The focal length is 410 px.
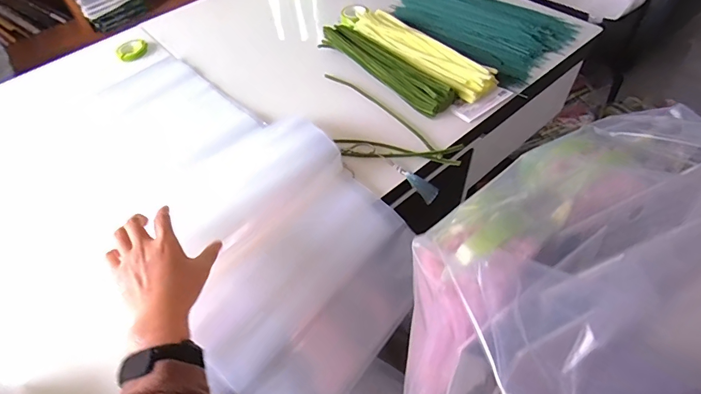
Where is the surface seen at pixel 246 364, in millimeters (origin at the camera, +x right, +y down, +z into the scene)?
(-129, 208, 504)

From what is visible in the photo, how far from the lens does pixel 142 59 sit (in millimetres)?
892

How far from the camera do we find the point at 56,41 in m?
2.128

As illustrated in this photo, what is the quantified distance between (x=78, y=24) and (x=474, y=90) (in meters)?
2.320

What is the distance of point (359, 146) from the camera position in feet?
2.135

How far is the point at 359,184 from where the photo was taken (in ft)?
1.936

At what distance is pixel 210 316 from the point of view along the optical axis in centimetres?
50.5

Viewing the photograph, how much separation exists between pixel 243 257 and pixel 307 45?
0.786 metres

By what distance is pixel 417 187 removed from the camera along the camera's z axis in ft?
1.991

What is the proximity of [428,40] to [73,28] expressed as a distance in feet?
7.261

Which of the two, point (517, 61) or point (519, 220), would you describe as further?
point (517, 61)

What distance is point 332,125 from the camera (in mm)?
809

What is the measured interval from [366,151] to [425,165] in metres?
0.096

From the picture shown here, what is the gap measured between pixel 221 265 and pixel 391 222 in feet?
0.791

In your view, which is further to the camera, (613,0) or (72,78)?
(613,0)

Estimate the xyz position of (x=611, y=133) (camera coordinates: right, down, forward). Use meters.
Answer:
(0.166, -0.040, 0.258)

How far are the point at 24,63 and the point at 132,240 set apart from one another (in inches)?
90.29

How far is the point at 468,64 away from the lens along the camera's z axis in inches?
28.07

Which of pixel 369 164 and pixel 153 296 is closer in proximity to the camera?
pixel 153 296

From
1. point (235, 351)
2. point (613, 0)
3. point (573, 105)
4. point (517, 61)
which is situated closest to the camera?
point (235, 351)

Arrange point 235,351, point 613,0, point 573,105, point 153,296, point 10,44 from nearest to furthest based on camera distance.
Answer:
point 153,296 → point 235,351 → point 613,0 → point 573,105 → point 10,44

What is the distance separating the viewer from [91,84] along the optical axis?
88.1 centimetres

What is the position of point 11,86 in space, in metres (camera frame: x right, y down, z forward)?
(-0.736, -0.241, 0.880)
